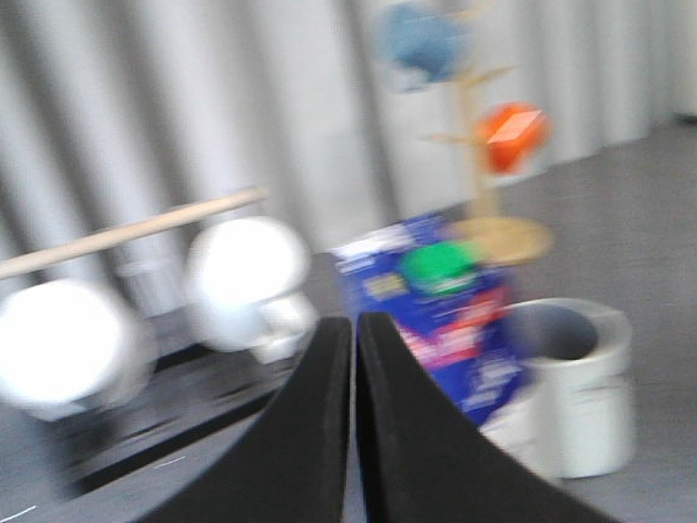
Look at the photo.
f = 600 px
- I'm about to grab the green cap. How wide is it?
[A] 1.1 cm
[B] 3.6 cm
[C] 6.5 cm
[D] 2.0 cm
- B
